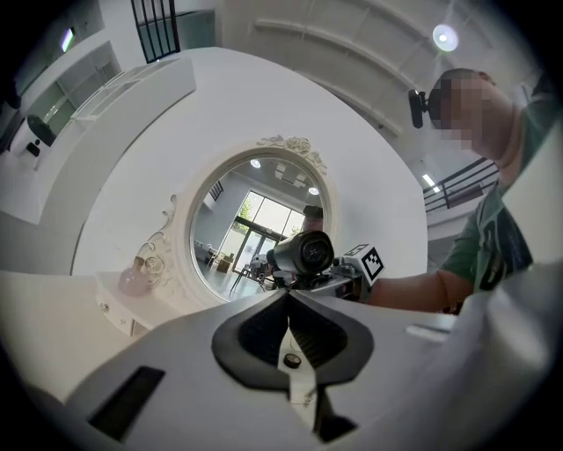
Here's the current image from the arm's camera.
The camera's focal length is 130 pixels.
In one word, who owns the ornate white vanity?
Unknown
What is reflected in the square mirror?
The mirror is round, not square; it reflects a bright window.
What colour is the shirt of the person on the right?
Green
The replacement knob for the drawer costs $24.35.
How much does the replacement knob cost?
The replacement knob costs $24.35.
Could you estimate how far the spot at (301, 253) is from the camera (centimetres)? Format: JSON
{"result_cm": 18.6}
